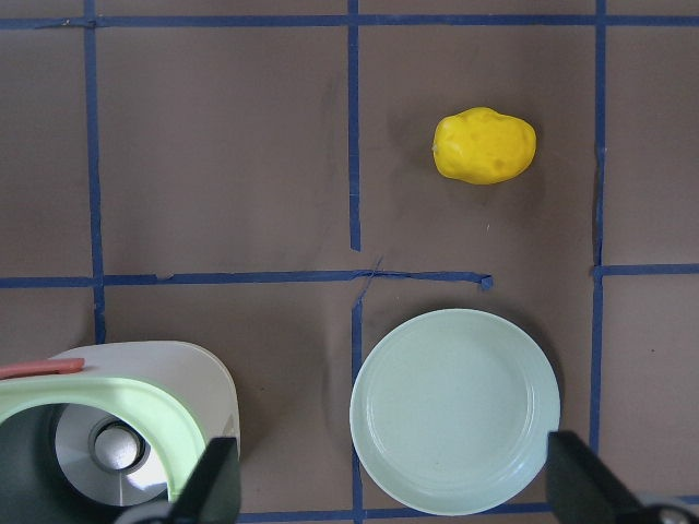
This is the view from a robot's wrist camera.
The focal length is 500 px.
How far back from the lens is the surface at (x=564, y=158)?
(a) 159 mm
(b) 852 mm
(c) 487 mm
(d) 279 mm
c
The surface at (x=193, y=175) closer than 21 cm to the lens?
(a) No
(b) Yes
a
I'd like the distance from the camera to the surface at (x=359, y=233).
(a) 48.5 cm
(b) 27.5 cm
a
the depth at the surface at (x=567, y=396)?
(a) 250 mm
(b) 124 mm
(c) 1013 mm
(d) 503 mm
d
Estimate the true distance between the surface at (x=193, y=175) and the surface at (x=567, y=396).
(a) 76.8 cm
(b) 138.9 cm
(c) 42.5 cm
c
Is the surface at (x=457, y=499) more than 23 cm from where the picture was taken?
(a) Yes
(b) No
a
